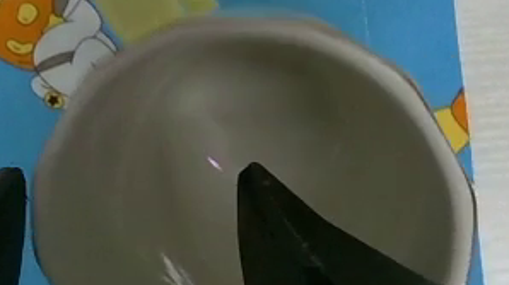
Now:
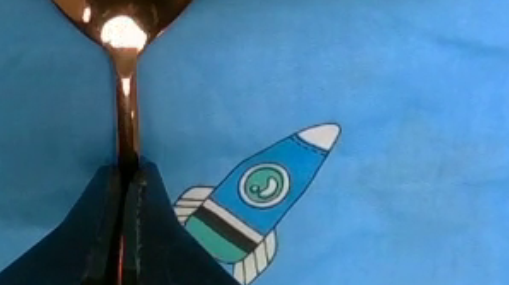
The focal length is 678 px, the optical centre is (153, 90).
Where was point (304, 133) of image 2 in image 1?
out of view
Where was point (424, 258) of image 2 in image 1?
out of view
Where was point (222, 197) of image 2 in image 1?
out of view
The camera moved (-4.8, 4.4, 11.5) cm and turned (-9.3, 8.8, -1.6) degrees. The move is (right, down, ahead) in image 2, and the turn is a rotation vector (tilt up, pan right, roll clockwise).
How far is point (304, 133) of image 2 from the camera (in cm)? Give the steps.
Same point in image 1: out of view, so can't triangulate
Estimated depth ~ 15.1 cm
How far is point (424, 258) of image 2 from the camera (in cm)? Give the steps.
Same point in image 1: out of view, so can't triangulate
Estimated depth ~ 16.2 cm
